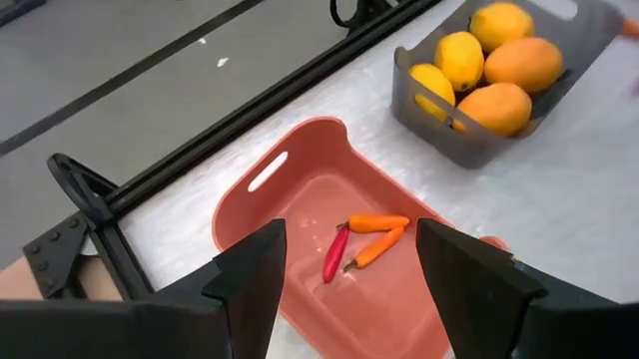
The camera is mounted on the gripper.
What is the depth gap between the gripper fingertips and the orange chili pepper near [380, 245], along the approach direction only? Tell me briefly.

About 16 cm along the axis.

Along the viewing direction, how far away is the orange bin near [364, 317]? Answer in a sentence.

That's 29 cm.

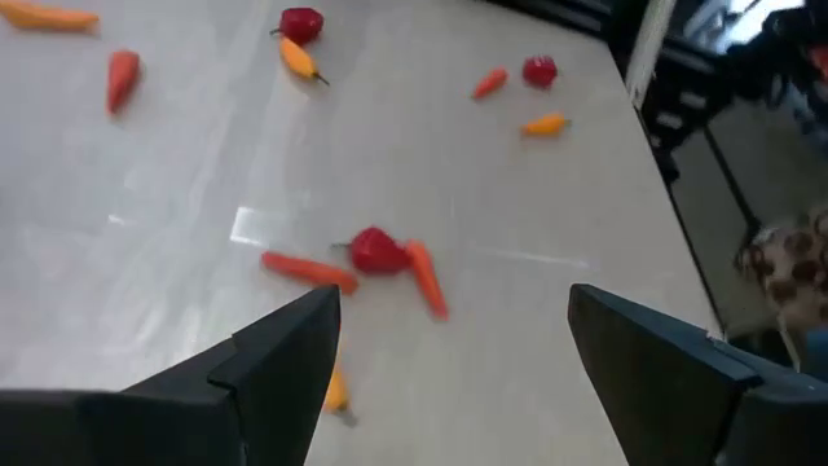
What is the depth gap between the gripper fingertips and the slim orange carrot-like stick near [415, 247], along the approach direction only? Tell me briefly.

About 16 cm along the axis.

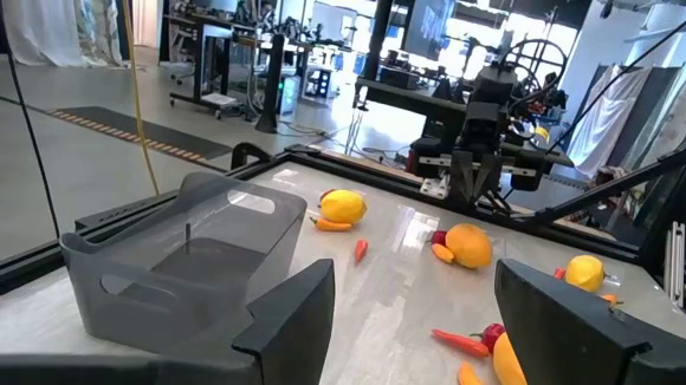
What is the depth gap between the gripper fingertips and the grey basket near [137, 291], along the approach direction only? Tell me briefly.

About 14 cm along the axis.

